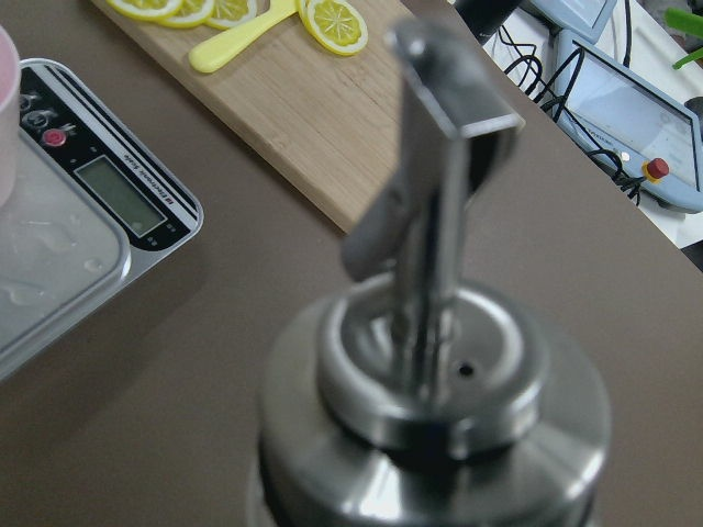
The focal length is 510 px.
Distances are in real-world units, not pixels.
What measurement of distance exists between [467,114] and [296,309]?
0.889 ft

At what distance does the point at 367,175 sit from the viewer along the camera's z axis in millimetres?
391

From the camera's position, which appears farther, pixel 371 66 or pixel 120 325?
pixel 371 66

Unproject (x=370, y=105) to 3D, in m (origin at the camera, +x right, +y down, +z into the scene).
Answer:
(0.015, -0.129, 0.420)

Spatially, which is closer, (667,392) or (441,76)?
(441,76)

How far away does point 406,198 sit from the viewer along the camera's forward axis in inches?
3.72

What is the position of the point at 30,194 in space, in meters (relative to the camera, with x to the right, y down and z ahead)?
(-0.166, -0.035, 0.261)

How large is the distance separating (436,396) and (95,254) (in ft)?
0.740

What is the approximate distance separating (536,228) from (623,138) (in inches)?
14.65

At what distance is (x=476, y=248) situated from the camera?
43.4cm

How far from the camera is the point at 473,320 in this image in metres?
0.118

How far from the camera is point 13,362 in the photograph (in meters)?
0.239

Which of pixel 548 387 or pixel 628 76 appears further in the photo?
pixel 628 76

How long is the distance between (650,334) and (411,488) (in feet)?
1.583

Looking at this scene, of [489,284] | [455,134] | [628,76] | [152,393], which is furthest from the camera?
[628,76]

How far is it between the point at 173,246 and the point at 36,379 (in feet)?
0.324

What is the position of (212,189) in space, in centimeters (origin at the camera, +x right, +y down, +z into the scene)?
(-9.6, -5.0, 34.9)

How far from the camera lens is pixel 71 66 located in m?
0.339

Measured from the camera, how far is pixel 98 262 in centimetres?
26.4

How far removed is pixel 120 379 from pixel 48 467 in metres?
0.053

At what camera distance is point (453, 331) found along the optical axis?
0.373 feet

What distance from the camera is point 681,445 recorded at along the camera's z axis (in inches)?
17.77

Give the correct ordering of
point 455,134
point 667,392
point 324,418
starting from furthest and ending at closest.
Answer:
point 667,392
point 324,418
point 455,134
